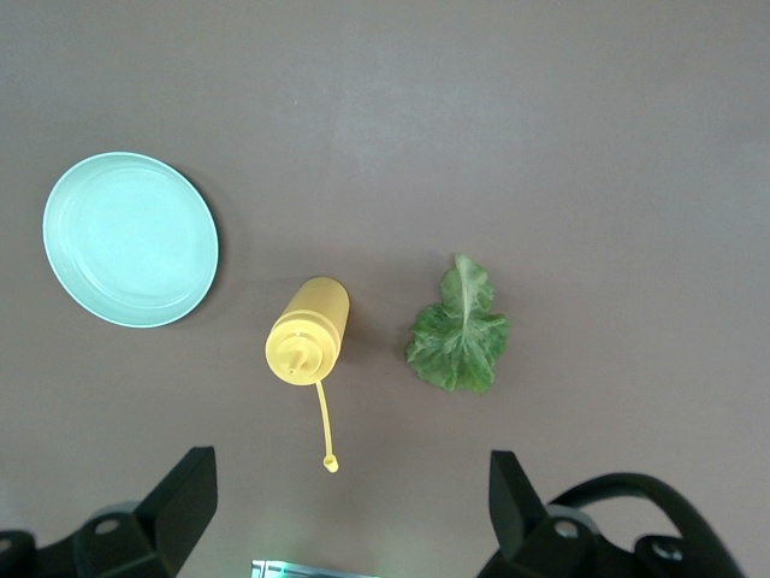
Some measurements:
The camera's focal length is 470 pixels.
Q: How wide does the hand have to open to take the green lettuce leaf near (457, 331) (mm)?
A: Just about 111 millimetres.
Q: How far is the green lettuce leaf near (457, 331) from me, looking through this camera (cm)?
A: It's 54.7 centimetres away.
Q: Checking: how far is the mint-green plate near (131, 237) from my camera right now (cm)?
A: 54.1 centimetres.
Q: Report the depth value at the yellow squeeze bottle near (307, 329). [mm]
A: That's 394 millimetres.
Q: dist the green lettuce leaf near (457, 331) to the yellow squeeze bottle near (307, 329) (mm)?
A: They're about 215 millimetres apart.
